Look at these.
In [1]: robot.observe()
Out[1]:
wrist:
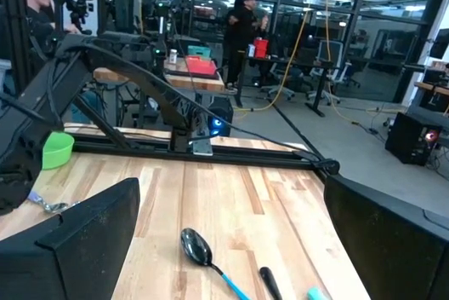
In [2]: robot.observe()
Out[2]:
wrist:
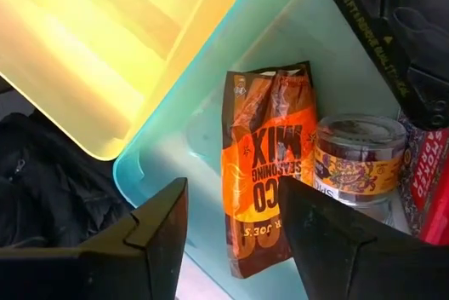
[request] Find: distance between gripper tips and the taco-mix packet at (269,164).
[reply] Roughly 3.8 cm.
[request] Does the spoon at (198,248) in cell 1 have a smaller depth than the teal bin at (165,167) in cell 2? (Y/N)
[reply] N.
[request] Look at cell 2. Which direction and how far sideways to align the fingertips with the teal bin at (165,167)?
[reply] 5.0 cm to the left.
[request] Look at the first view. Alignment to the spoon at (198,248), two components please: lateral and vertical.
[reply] 3.3 cm to the left; 24.0 cm down.
